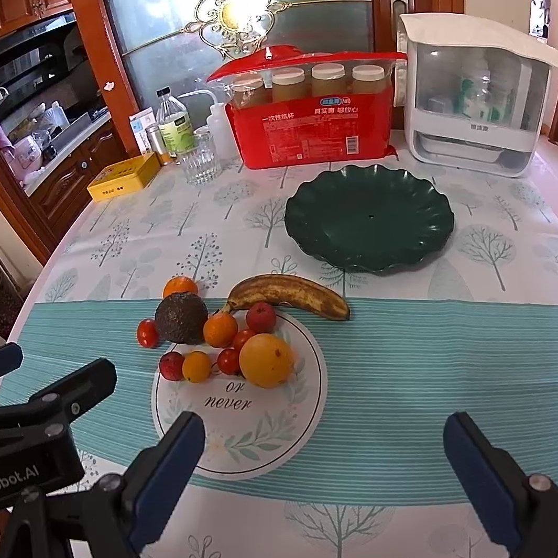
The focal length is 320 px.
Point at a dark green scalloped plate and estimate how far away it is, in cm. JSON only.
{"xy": [376, 219], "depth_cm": 44.4}
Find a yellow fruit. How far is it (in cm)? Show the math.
Pixel: (265, 358)
Endpoints: (244, 345), (288, 376)
Apparent size = √((288 - 244)² + (376 - 345)²) = 54 px
Real size ≈ 5.2 cm
Distance from the camera = focal length × real size / apparent size = 320 × 5.2 / 54 = 30.8 cm
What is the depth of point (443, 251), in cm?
41.1
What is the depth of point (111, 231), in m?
0.526
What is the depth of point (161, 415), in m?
0.318
